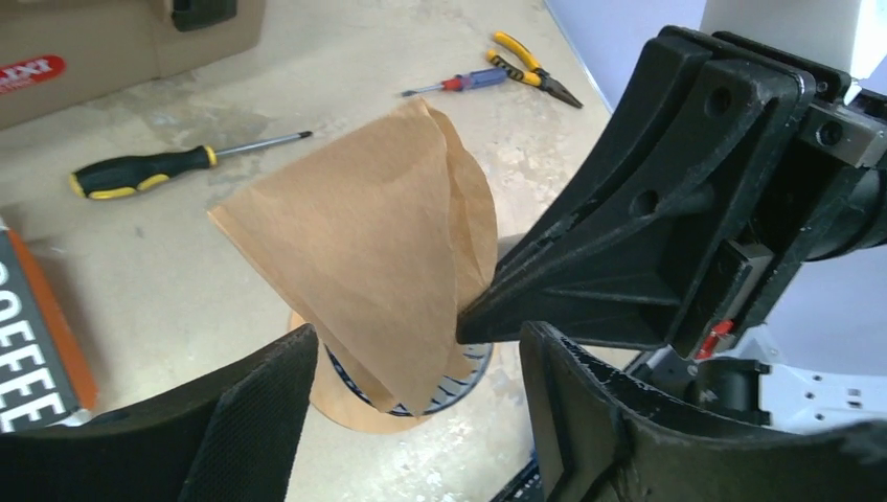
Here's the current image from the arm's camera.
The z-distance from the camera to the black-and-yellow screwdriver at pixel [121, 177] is 14 inches.
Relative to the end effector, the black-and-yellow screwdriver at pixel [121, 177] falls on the left.
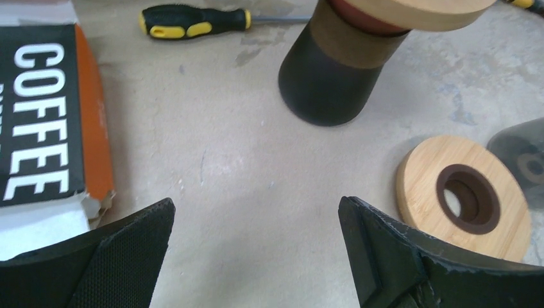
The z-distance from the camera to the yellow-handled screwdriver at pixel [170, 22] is 10 inches.
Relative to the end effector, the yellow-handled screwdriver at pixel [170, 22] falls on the left.
